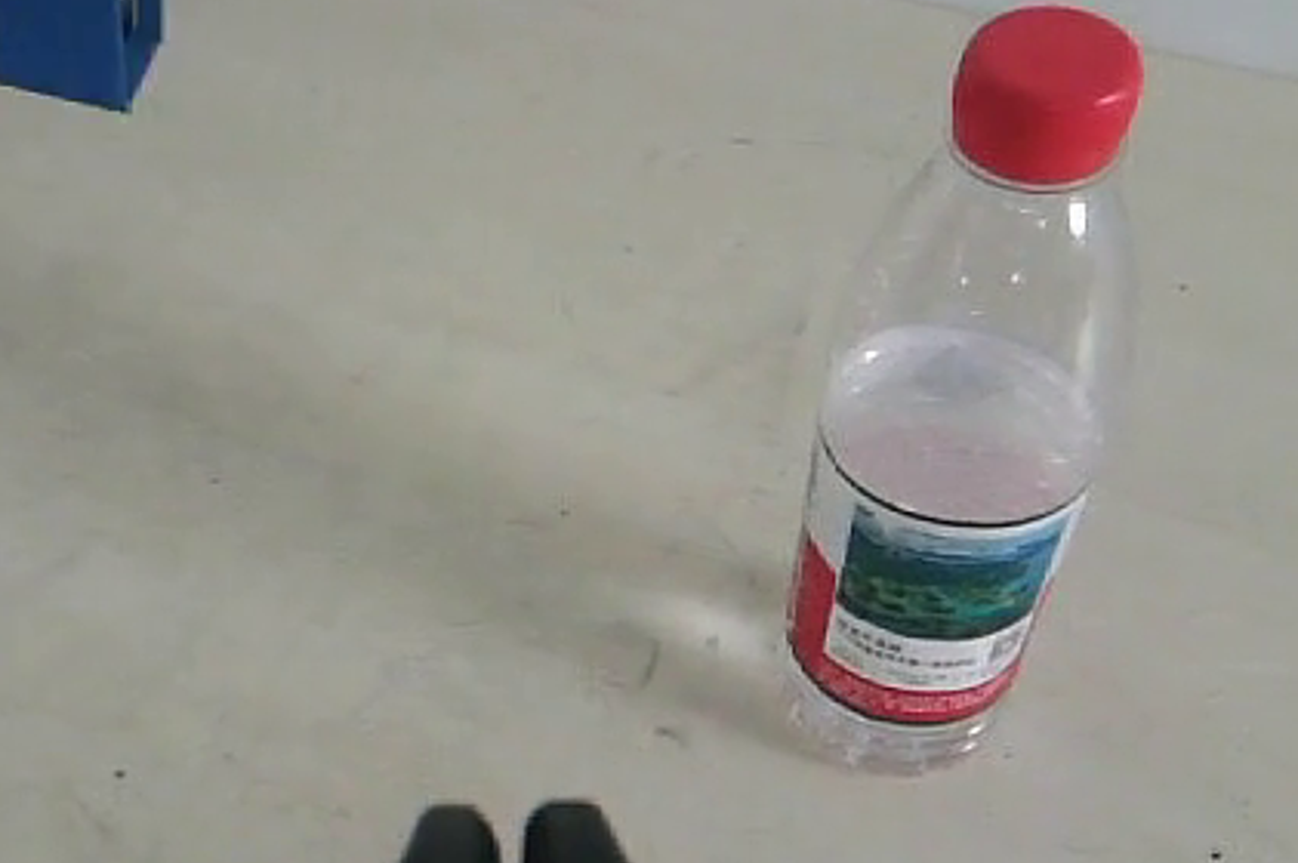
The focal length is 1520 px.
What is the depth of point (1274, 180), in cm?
59.4
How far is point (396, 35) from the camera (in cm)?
68.1
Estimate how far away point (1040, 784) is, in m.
0.435
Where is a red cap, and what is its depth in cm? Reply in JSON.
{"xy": [1052, 75], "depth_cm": 27.3}
